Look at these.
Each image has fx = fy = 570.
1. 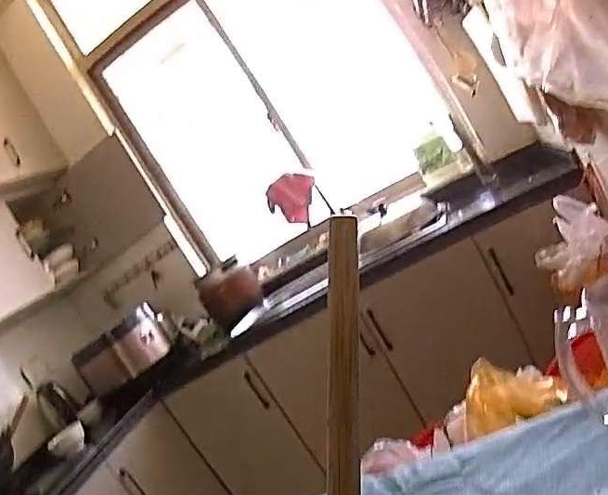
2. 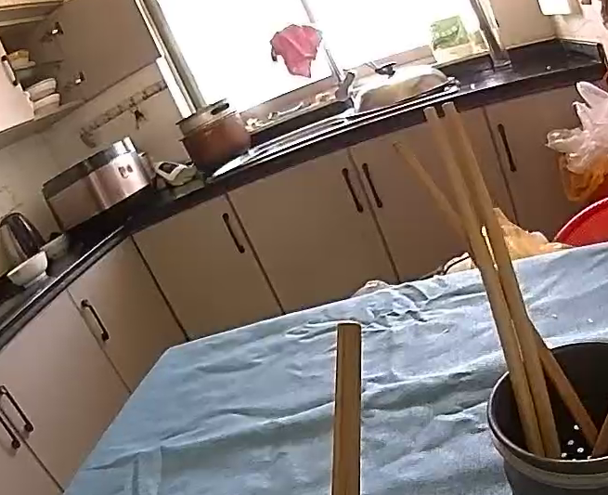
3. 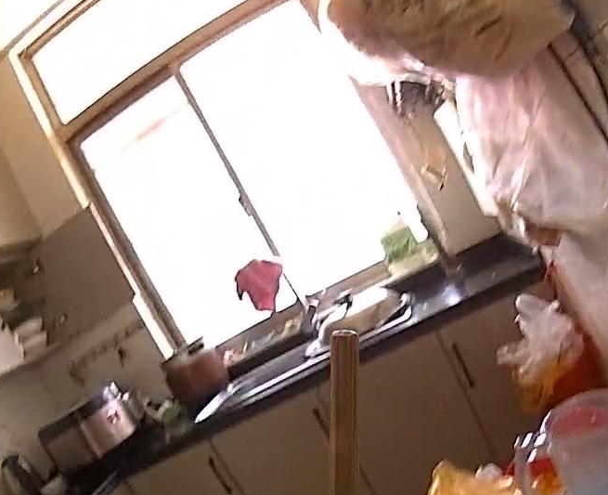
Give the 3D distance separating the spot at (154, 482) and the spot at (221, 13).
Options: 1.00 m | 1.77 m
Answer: 1.77 m
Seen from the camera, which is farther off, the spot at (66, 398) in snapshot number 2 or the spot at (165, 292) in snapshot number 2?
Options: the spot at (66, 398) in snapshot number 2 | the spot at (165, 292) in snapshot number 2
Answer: the spot at (165, 292) in snapshot number 2
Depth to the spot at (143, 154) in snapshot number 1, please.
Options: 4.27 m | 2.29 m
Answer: 2.29 m
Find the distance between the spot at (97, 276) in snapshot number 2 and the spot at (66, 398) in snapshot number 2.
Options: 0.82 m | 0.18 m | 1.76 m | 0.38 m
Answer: 0.38 m
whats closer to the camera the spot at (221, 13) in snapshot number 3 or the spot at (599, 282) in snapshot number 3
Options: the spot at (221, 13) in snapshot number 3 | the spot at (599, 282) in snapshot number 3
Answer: the spot at (599, 282) in snapshot number 3
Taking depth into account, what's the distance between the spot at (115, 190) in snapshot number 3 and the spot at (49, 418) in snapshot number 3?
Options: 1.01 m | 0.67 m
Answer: 1.01 m
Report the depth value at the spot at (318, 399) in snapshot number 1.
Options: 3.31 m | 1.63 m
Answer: 1.63 m
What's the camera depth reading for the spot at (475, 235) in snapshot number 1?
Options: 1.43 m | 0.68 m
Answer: 1.43 m
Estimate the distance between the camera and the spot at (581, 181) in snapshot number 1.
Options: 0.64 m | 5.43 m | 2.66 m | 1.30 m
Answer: 1.30 m
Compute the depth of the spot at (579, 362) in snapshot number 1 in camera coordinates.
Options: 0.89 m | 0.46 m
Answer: 0.89 m
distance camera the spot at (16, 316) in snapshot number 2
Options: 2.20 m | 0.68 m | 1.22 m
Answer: 1.22 m
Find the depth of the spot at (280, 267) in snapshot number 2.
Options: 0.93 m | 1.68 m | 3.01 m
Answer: 1.68 m
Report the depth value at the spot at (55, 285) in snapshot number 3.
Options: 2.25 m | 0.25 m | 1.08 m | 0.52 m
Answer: 2.25 m
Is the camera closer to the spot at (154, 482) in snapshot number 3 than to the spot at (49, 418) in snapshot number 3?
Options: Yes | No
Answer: Yes
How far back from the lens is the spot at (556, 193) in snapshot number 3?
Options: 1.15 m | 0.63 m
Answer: 0.63 m
